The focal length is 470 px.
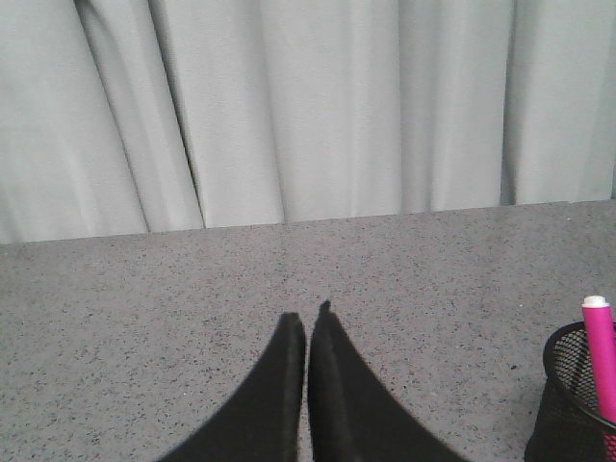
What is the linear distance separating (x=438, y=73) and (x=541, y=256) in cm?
23.8

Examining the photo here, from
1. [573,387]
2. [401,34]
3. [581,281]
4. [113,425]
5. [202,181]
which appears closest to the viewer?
[573,387]

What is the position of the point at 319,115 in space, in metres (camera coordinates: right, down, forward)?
(0.013, -0.119, 0.580)

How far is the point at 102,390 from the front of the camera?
394 millimetres

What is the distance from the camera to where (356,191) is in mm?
606

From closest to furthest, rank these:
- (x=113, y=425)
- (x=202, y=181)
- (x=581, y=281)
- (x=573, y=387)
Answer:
(x=573, y=387) → (x=113, y=425) → (x=581, y=281) → (x=202, y=181)

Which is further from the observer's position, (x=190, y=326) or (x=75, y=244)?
(x=75, y=244)

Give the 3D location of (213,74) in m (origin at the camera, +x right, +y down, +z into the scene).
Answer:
(-0.104, -0.150, 0.520)

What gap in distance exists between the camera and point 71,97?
20.73 inches

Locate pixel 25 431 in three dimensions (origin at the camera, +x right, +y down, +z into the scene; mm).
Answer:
(-215, 167, 363)

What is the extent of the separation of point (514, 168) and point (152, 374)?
50.2 centimetres

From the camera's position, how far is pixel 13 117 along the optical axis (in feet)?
1.80

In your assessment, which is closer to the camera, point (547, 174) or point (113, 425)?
point (113, 425)

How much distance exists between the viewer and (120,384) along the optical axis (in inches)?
15.67

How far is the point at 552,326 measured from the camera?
435mm

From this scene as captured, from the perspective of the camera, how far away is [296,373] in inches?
3.32

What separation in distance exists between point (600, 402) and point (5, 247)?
63.5 cm

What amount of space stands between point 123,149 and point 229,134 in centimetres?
13.0

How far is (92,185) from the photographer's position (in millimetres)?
575

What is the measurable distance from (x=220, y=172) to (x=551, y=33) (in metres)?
0.41

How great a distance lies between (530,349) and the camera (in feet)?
1.35

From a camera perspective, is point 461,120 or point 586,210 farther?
point 586,210

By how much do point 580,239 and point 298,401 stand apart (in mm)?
578
